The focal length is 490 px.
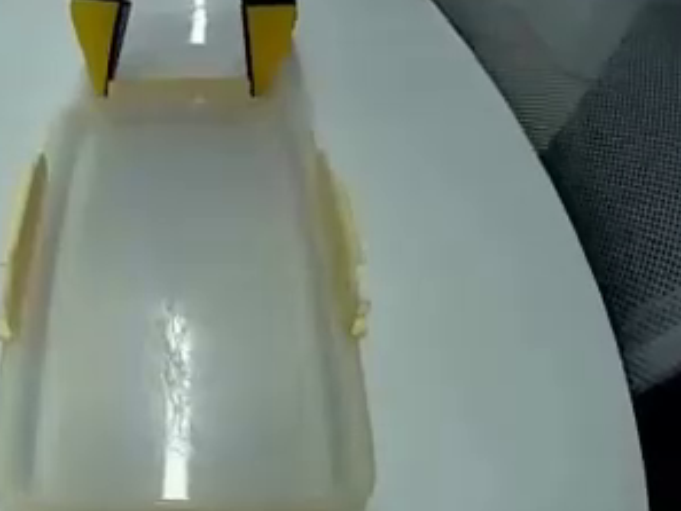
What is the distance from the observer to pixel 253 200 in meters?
0.17

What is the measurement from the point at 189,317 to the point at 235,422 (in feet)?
0.11

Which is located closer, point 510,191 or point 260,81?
point 260,81

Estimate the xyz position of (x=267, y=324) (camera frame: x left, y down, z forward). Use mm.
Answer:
(22, 20, 143)

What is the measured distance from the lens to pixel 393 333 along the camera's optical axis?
16.4cm

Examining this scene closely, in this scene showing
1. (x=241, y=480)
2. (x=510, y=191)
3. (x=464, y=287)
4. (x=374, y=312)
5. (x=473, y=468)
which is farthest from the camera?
(x=510, y=191)

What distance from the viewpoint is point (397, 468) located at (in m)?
0.14

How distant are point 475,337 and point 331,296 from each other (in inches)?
2.31

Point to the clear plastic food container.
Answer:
(177, 349)

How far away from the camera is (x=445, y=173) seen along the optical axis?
0.731 feet

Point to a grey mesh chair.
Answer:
(677, 154)

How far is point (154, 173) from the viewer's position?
0.17 m

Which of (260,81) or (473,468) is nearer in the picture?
(473,468)

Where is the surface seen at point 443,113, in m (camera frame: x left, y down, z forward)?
(-0.059, -0.077, 0.254)

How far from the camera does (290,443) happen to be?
0.12 m

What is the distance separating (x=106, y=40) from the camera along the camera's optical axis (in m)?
0.17

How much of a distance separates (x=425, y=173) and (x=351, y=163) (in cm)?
3.5

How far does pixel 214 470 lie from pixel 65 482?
4.0cm

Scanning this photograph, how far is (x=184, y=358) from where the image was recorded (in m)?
0.13
